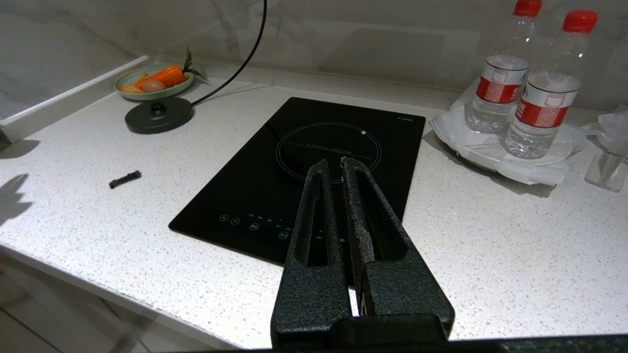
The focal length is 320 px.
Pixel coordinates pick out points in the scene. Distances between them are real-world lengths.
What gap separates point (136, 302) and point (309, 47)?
1.947 feet

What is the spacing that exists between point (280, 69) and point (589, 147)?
644 millimetres

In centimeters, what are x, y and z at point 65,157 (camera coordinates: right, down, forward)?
(-46.1, -3.9, 58.2)

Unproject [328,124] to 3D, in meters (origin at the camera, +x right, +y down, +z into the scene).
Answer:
(0.027, -0.105, 0.629)

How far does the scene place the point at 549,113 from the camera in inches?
17.17

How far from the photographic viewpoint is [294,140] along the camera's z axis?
59.1cm

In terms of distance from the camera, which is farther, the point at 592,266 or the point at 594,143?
the point at 594,143

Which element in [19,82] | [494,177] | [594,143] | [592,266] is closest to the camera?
[592,266]

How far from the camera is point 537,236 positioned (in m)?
0.410

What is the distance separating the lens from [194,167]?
543mm

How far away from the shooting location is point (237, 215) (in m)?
0.450

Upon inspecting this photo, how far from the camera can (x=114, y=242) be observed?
1.403 feet

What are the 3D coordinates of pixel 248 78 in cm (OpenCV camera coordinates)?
(-16.6, -25.2, 79.9)

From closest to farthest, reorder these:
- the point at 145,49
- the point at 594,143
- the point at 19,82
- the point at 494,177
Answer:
the point at 494,177, the point at 594,143, the point at 19,82, the point at 145,49

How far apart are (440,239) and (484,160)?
166mm

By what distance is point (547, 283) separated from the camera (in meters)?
0.360

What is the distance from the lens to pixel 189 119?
675 millimetres

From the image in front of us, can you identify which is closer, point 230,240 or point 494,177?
point 230,240

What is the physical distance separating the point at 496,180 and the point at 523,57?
18.9 cm

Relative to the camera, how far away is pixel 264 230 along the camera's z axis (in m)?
0.427

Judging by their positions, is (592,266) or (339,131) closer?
(592,266)

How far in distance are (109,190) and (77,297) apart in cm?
20.0

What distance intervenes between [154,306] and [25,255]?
22.2 cm
